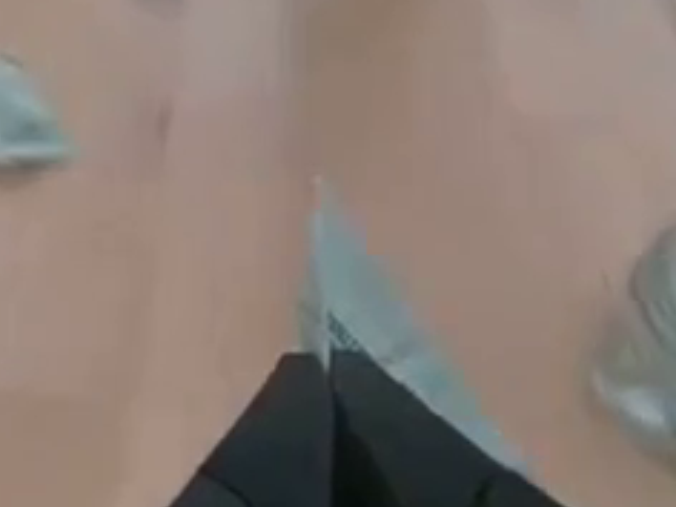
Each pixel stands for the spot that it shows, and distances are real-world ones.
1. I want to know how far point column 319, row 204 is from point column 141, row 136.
7.0 cm
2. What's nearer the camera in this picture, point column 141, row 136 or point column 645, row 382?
Point column 645, row 382
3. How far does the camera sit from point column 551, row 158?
39.0 cm
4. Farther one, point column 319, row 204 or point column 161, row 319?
Point column 319, row 204
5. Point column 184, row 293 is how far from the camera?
29.3 cm
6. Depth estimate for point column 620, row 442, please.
30.0 cm
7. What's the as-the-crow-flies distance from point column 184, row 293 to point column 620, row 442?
14.3 cm
